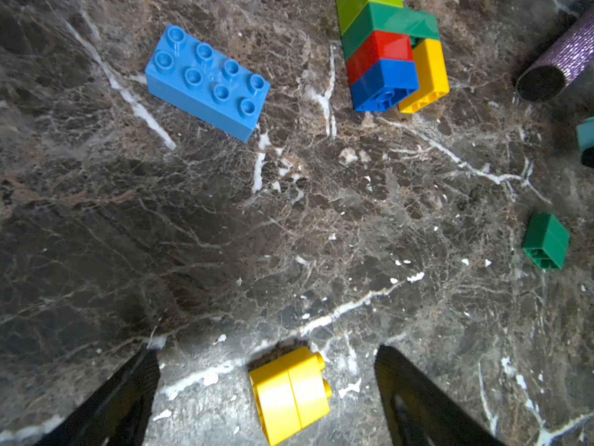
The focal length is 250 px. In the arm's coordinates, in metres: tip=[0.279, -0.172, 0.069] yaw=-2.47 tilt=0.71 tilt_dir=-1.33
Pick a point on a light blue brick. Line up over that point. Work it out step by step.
Light blue brick: at (196, 79)
Spot straight below the gripper: (231, 323)
Offset right in the picture ≈ -0.026 m
Offset up in the picture ≈ 0.126 m
Picture right, in the arm's axes = (cos(yaw), sin(yaw)) = (cos(-2.47), sin(-2.47)) = (-0.783, -0.622)
Picture up, in the arm's axes = (-sin(yaw), cos(yaw)) = (0.622, -0.783)
Move = offset right × picture right + offset up × picture up = -0.026 × (-0.783, -0.622) + 0.126 × (0.622, -0.783) = (0.099, -0.082) m
Target = tip + move = (0.279, -0.172) + (0.099, -0.082) = (0.378, -0.254) m
Distance to move = √(0.099² + (-0.082)²) = 0.129 m
Lined up already (within 0.02 m)? 0.129 ≥ 0.02, so no
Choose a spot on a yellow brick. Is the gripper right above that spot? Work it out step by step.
Yellow brick: at (428, 56)
Spot straight below the gripper: (231, 323)
Offset right in the picture ≈ 0.137 m
Offset up in the picture ≈ 0.172 m
Picture right, in the arm's axes = (cos(yaw), sin(yaw)) = (cos(-2.47), sin(-2.47)) = (-0.783, -0.622)
Picture up, in the arm's axes = (-sin(yaw), cos(yaw)) = (0.622, -0.783)
Move = offset right × picture right + offset up × picture up = 0.137 × (-0.783, -0.622) + 0.172 × (0.622, -0.783) = (0.000, -0.220) m
Target = tip + move = (0.279, -0.172) + (0.000, -0.220) = (0.279, -0.392) m
Distance to move = √(0.000² + (-0.220)²) = 0.220 m
Lined up (within 0.02 m)? 0.220 ≥ 0.02, so no
